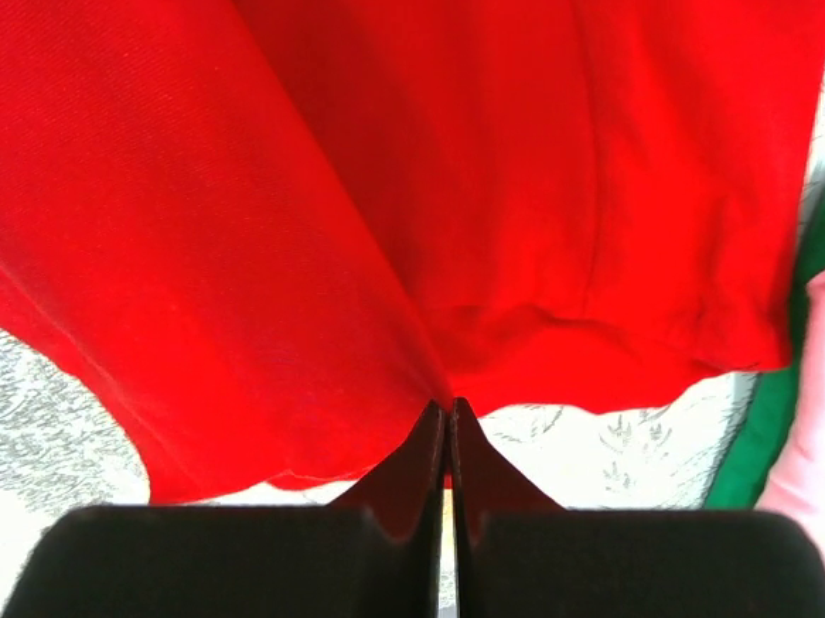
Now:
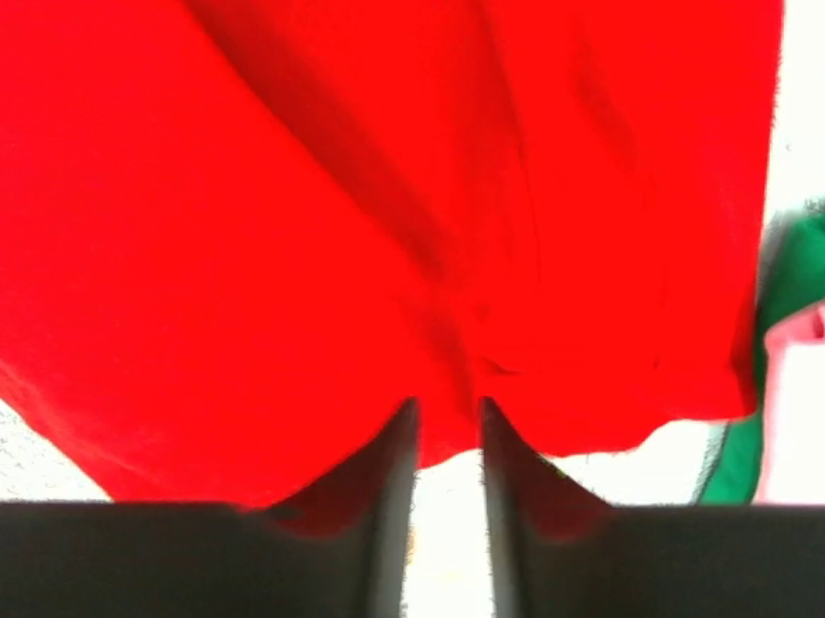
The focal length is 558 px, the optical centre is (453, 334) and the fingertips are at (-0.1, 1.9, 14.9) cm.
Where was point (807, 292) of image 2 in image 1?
out of view
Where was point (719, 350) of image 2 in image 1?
[760, 300]
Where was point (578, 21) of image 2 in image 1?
out of view
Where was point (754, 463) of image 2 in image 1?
[784, 416]
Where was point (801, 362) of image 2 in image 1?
out of view
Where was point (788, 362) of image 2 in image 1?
out of view
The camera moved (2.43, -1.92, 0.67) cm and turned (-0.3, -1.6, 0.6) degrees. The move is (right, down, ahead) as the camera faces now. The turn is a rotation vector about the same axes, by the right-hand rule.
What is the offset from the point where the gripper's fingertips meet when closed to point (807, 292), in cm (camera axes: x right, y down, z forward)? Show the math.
In image 1: out of view, so can't triangulate
Depth ≈ 16.9 cm
Right of the camera ≈ 10.9 cm
Down from the camera ≈ -1.3 cm
Offset = (right, down, depth) - fingertips = (10.9, -1.3, 16.9) - (-0.1, 1.9, 14.9) = (11.0, -3.2, 2.0) cm
Is that point where the fingertips would close? no
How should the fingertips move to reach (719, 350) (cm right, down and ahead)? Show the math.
In image 1: (760, 300)
Lens distortion: small
With the camera's turn undone = (760, 300) rotated by (0.3, 1.6, -0.6) degrees = (780, 293)
Disparity in x = 780 - 719 = 61 px
Pixels from centre = 780 - 453 = 327 px
Depth = (focal length × move right - pixels from centre × move ahead) / disparity = (558 × 2.43 - 327 × 0.67) / 61 = (1355.94 - 219.09) / 61 = 1136.85 / 61 = 18.6 cm
Right of the camera = (x - centre x) × depth / focal length = (719 - 453) × 18.6 / 558 = 8.9 cm
Down from the camera = (y - centre y) × depth / focal length = (350 - 334) × 18.6 / 558 = 0.5 cm
Offset = (right, down, depth) - fingertips = (8.9, 0.5, 18.6) - (-0.1, 1.9, 14.9) = (9.0, -1.4, 3.7) cm
Is that point where the fingertips would close? no
